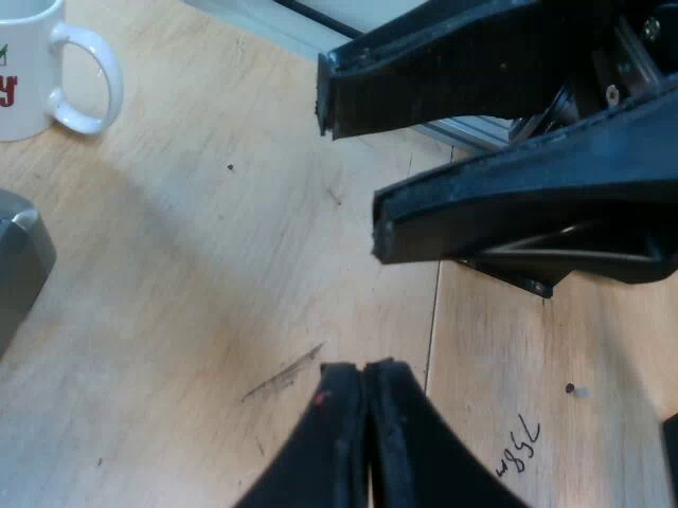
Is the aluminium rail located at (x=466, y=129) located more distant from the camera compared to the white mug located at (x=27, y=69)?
yes
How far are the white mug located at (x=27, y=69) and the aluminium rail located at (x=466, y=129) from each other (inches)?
14.6in
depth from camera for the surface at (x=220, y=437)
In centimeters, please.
36.1cm
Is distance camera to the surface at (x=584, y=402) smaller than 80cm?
yes
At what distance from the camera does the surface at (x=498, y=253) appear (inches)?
6.2in
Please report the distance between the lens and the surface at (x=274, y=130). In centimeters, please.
51.9cm
